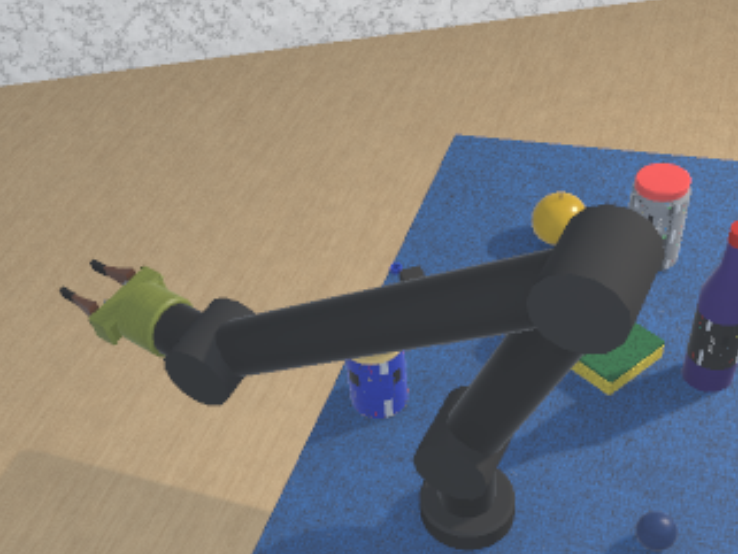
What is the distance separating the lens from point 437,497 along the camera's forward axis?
1.035 metres

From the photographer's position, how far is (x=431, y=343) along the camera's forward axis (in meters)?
0.829

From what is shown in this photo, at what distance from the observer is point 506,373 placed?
0.830 meters

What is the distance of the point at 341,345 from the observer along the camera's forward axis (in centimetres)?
86.9

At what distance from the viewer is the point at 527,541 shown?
1.023 meters

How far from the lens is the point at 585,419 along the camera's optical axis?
1.147 m

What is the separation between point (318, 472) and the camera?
111.8 cm

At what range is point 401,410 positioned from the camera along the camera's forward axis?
117.7 centimetres

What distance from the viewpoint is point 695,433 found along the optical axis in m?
1.117

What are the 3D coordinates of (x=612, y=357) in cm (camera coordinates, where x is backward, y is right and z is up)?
(-118.0, 30.4, -10.4)
